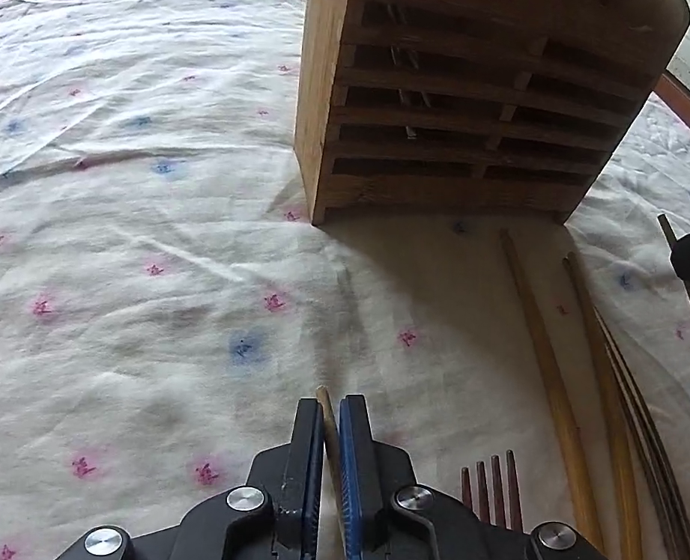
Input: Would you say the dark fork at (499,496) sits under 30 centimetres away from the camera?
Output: yes
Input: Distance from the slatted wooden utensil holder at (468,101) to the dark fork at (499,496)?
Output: 13.8 centimetres
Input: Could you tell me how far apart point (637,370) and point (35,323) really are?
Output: 24.7 centimetres
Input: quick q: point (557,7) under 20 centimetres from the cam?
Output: yes
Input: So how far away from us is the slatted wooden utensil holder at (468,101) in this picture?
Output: 15.7 centimetres
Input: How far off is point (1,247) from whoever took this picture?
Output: 15.1 centimetres
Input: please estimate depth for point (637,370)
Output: 17.7 centimetres
